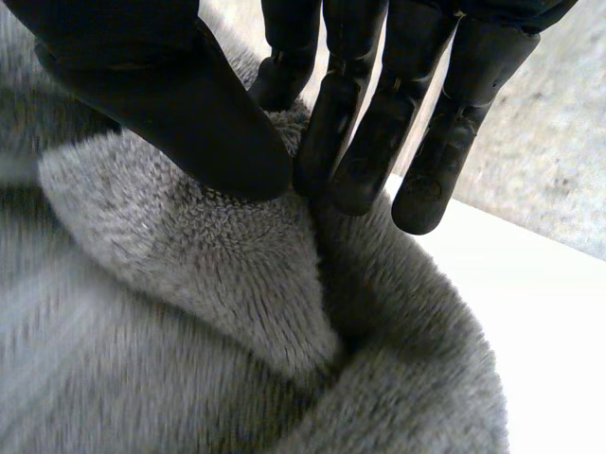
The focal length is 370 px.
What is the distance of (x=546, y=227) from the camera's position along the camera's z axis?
19.76 inches

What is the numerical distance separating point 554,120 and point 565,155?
1.87 inches

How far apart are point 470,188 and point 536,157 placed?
3.60 inches

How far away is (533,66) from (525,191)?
0.162m

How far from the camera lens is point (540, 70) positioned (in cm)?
47.4

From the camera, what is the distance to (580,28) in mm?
446

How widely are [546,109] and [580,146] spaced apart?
63mm

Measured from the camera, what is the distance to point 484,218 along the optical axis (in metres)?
0.511

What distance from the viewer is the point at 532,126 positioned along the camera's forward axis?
0.490m

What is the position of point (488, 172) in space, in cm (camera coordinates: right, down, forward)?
(26.8, -7.3, 52.8)

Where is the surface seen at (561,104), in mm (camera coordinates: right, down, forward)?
(333, -152, 468)

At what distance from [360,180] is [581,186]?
19.37 inches

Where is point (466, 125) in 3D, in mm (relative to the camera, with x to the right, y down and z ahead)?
(53, -32, 119)

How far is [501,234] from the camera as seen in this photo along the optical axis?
47.7 cm

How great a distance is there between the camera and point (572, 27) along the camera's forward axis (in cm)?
45.0

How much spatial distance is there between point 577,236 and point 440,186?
49.0 centimetres

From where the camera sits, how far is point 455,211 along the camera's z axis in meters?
0.509

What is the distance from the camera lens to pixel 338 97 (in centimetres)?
13.5
